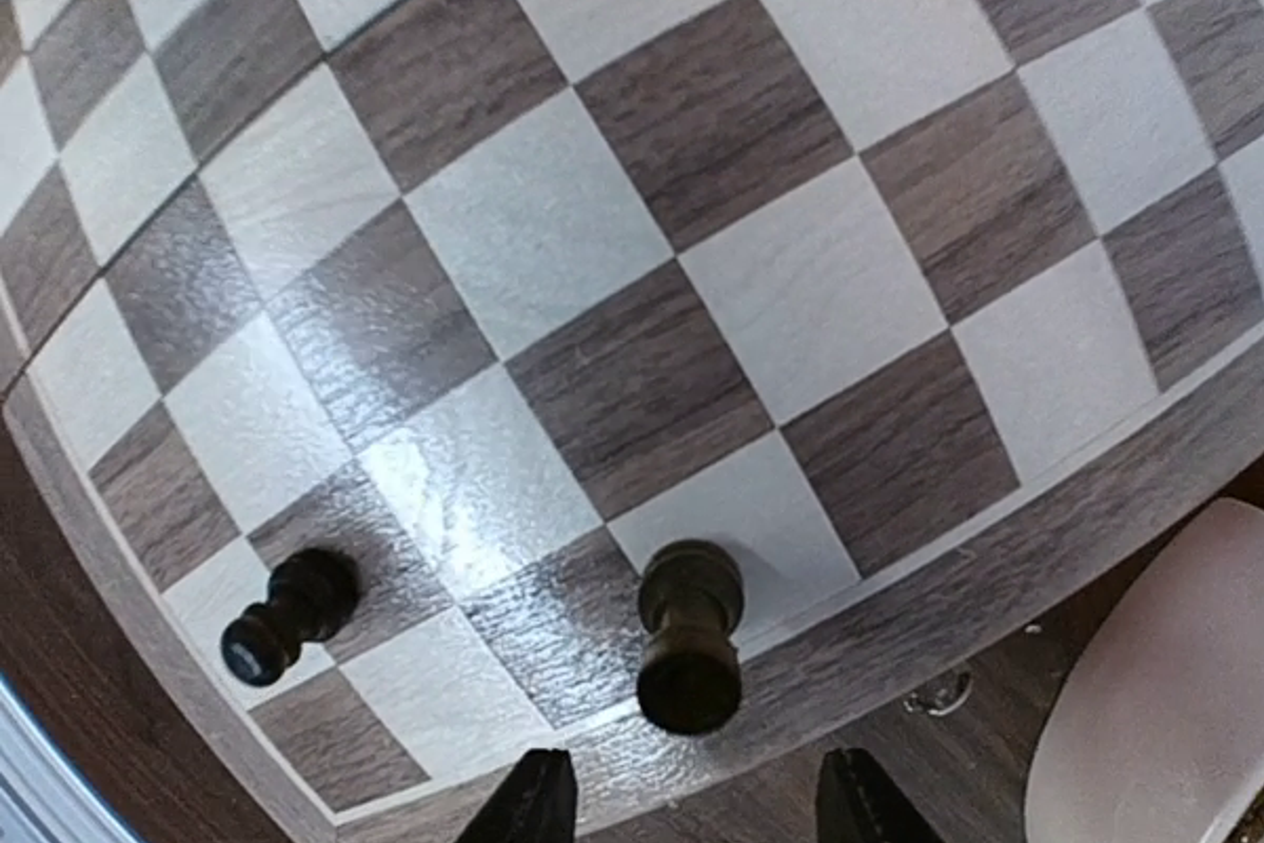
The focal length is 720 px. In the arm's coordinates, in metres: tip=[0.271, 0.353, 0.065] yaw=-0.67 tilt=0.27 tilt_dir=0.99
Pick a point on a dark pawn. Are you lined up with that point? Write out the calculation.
Dark pawn: pixel (317, 584)
Where the gripper would land: (698, 699)
Error right in the picture ≈ -0.063 m
Error up in the picture ≈ 0.023 m
Picture right, in the arm's axes = (cos(yaw), sin(yaw)) = (cos(-0.67), sin(-0.67)) = (0.784, -0.621)
Picture up, in the arm's axes = (-sin(yaw), cos(yaw)) = (0.621, 0.784)
Move = error right × picture right + error up × picture up = -0.063 × (0.784, -0.621) + 0.023 × (0.621, 0.784) = (-0.035, 0.057) m
New position = tip + move = (0.271, 0.353) + (-0.035, 0.057) = (0.236, 0.410) m
Distance to move = √((-0.035)² + 0.057²) = 0.067 m
Lined up (within 0.02 m)? 0.067 ≥ 0.02, so no
